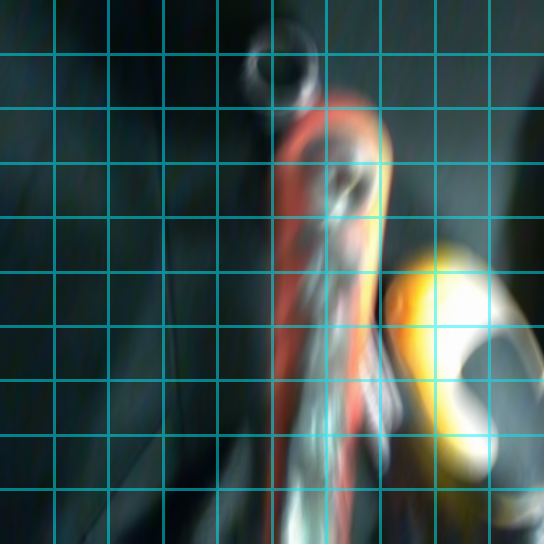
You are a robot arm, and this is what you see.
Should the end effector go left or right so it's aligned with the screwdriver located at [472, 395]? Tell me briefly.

right

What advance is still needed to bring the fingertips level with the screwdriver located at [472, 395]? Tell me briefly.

9 mm ahead.

